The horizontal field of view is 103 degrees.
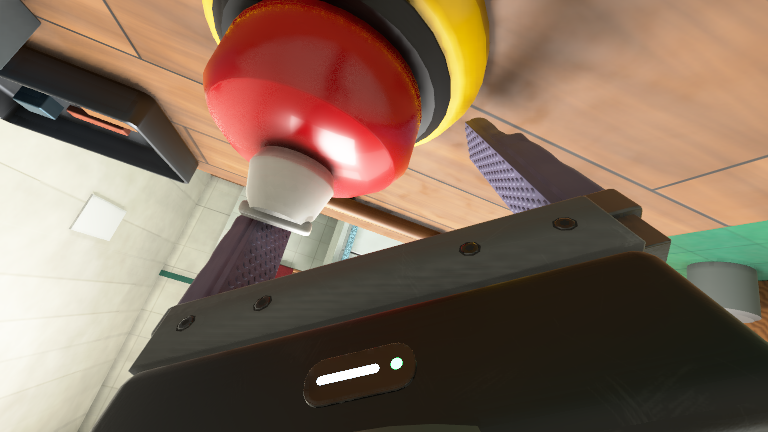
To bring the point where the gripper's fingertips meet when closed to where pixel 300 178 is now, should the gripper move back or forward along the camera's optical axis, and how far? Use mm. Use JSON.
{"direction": "back", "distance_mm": 57}

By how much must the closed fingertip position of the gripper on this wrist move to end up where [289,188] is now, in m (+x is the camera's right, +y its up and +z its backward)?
(-0.034, -0.017, 0.058)

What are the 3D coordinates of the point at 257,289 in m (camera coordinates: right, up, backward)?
(-0.032, -0.019, -0.079)

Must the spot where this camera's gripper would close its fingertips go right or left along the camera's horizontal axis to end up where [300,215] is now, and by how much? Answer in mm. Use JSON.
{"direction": "left", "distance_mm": 31}

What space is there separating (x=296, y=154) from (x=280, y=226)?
33mm

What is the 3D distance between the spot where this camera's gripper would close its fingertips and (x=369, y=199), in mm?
193

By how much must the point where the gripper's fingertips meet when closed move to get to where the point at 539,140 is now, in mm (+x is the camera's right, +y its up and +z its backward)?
(103, 20, -13)

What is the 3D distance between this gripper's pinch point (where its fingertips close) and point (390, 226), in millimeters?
213

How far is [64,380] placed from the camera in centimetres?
195.9

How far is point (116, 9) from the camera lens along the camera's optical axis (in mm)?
193

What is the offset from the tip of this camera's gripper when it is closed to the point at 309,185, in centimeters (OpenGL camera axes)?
(-2.7, -1.5, 5.4)

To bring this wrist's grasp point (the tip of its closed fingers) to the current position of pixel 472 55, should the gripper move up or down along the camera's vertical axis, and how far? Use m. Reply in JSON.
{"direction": "up", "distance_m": 0.042}

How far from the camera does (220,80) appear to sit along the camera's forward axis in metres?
0.12

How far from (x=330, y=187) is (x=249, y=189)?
0.03 meters

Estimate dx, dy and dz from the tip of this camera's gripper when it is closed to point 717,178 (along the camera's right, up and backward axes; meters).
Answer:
(0.203, -0.006, -0.001)

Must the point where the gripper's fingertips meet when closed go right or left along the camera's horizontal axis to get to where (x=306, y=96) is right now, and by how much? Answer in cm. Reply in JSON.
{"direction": "left", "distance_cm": 2.3}

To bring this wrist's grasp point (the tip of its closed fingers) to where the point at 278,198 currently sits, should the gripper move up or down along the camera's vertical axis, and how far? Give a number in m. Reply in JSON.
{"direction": "down", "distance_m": 0.021}

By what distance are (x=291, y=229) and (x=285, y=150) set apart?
3.4 centimetres

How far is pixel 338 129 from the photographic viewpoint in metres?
0.12

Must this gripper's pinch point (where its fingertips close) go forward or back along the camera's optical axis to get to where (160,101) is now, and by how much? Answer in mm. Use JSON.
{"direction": "forward", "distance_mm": 108}
